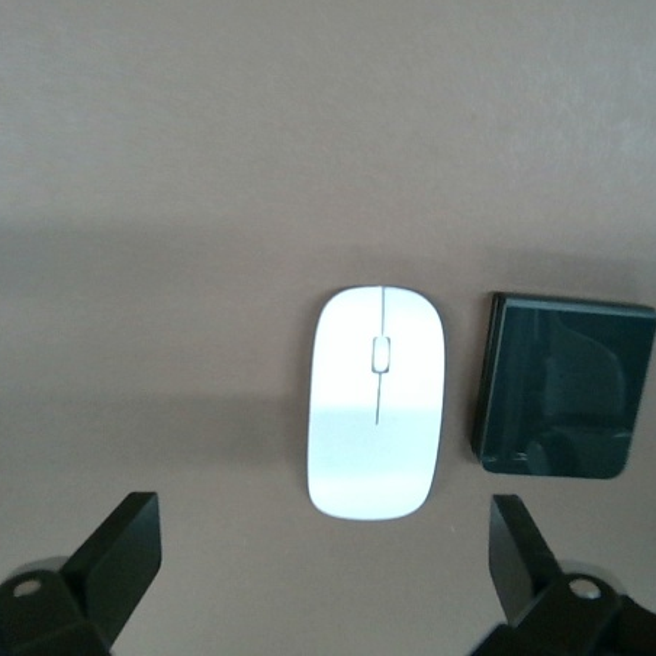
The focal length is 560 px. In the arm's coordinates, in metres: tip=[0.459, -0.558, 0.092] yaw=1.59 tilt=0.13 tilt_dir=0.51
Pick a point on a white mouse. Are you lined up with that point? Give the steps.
White mouse: pixel (375, 402)
Going straight down, the gripper lands at: (324, 424)
Error right in the image ~ 0.022 m
Error up in the image ~ 0.009 m
Image right, in the arm's axes = (cos(yaw), sin(yaw)) = (cos(1.59), sin(1.59)) = (-0.019, 1.000)
Image up, in the arm's axes = (-sin(yaw), cos(yaw)) = (-1.000, -0.019)
Move = error right * image right + error up * image up = 0.022 * (-0.019, 1.000) + 0.009 * (-1.000, -0.019) = (-0.009, 0.022) m
Goal = tip + move = (0.459, -0.558) + (-0.009, 0.022) = (0.450, -0.536) m
Length of the move = sqrt((-0.009)**2 + 0.022**2) = 0.024 m
Lined up (within 0.02 m)? 0.024 >= 0.02, so no
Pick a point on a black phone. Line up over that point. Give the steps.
Black phone: pixel (569, 386)
Going straight down, the gripper lands at: (324, 424)
Error right in the image ~ 0.110 m
Error up in the image ~ 0.009 m
Image right, in the arm's axes = (cos(yaw), sin(yaw)) = (cos(1.59), sin(1.59)) = (-0.019, 1.000)
Image up, in the arm's axes = (-sin(yaw), cos(yaw)) = (-1.000, -0.019)
Move = error right * image right + error up * image up = 0.110 * (-0.019, 1.000) + 0.009 * (-1.000, -0.019) = (-0.011, 0.110) m
Goal = tip + move = (0.459, -0.558) + (-0.011, 0.110) = (0.448, -0.448) m
Length of the move = sqrt((-0.011)**2 + 0.110**2) = 0.111 m
Already lined up (within 0.02 m)? 0.111 >= 0.02, so no
